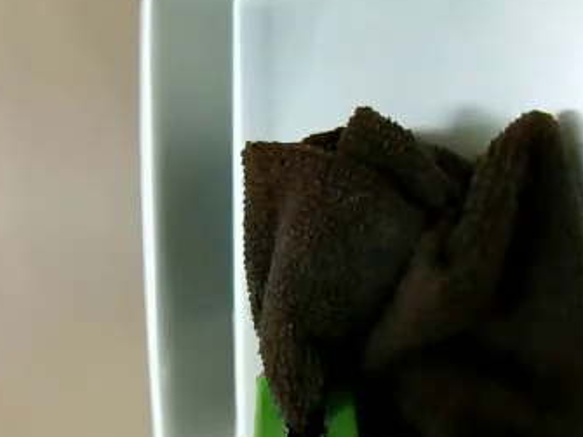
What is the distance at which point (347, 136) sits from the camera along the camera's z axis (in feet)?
0.43

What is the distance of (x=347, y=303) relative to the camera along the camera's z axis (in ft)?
0.40

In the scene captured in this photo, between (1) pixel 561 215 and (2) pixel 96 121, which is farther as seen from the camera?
(2) pixel 96 121

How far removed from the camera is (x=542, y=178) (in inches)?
4.92

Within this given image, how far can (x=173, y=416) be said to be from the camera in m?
0.20

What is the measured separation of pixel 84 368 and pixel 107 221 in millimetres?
80

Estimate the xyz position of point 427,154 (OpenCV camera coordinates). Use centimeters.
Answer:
(2.8, -1.3, 13.0)

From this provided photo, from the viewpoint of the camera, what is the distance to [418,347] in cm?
12.6

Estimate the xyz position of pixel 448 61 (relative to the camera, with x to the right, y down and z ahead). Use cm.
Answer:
(3.7, -3.7, 14.6)

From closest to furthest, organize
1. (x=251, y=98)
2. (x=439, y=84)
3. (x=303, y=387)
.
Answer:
(x=303, y=387) → (x=439, y=84) → (x=251, y=98)

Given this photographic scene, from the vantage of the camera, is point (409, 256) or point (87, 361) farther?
point (87, 361)

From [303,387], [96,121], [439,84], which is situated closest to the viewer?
[303,387]

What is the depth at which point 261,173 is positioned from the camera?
0.14 m

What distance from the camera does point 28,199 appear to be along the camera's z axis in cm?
32.2

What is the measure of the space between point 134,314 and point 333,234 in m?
0.15

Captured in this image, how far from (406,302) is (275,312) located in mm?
26

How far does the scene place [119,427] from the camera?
27.4 centimetres

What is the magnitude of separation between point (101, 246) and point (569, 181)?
0.661 feet

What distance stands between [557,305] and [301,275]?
5.3 centimetres

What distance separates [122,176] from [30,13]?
13.0cm

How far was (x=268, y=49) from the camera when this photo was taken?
18.5 centimetres

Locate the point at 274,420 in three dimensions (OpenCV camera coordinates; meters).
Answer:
(-0.003, 0.040, 0.121)

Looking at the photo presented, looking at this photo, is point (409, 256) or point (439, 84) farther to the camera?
point (439, 84)
